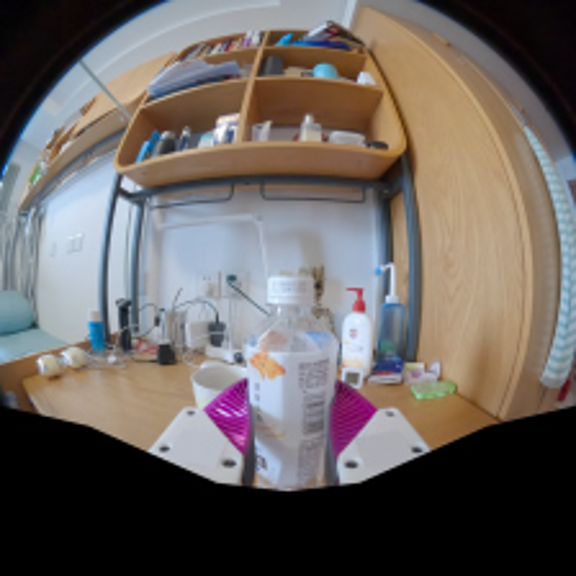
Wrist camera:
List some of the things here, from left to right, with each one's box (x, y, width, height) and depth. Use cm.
- white mug: [190, 360, 57, 49], 28.9 cm
- white power strip: [206, 345, 36, 18], 56.9 cm
- white pump bottle: [342, 288, 31, 90], 43.7 cm
- blue cylindrical bottle: [375, 262, 31, 98], 52.2 cm
- green soap packet: [411, 381, 44, 18], 31.3 cm

